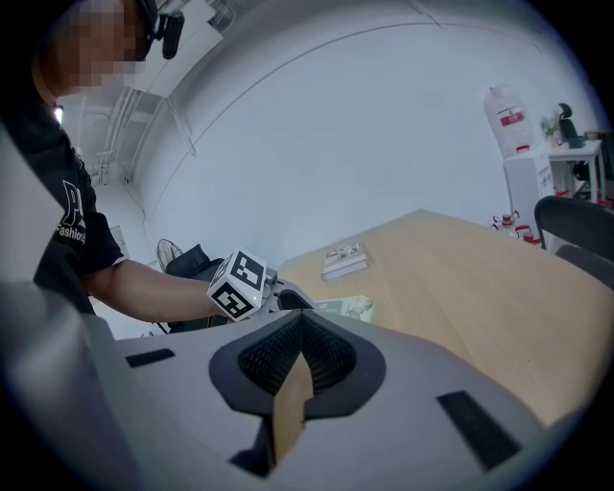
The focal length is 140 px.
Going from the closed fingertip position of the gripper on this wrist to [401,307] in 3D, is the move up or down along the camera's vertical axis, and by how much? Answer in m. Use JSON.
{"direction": "down", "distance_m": 0.090}

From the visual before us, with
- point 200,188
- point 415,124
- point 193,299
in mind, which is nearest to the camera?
point 193,299

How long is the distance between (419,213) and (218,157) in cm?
156.5

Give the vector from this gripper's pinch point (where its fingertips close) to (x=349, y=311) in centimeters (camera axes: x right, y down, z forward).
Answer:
(9.4, 8.3, 15.3)

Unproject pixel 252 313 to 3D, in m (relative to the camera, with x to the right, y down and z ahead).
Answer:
(-0.076, 0.105, 0.193)

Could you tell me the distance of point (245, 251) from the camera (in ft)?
0.735

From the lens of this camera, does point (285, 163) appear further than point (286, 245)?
No

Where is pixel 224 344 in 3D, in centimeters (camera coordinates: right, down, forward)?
(-3.9, 5.0, 5.6)

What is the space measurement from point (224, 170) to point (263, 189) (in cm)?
43.8

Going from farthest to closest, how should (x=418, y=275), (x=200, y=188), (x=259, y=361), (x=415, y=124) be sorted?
(x=200, y=188) > (x=415, y=124) > (x=418, y=275) > (x=259, y=361)

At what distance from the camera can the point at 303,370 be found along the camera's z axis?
0.745ft

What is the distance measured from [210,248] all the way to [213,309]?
4.602ft

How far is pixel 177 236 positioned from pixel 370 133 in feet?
7.400

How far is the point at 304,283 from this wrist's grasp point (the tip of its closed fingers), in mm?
518

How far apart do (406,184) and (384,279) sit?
2.377 ft

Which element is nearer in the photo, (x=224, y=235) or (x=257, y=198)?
(x=257, y=198)

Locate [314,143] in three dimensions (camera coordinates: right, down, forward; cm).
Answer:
(6.0, -64.0, 84.0)

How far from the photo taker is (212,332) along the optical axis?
0.211 feet

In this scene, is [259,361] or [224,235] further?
[224,235]

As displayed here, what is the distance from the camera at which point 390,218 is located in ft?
2.769

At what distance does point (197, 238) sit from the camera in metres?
1.386

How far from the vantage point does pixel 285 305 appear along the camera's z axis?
10.27 inches

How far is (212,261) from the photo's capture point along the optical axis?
33.84 inches

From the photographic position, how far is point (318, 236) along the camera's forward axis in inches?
39.75

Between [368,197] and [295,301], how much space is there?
81.8 cm

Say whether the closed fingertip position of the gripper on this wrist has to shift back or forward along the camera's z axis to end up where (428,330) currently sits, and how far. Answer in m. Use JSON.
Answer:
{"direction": "forward", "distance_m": 0.076}

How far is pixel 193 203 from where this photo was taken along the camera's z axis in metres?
1.271
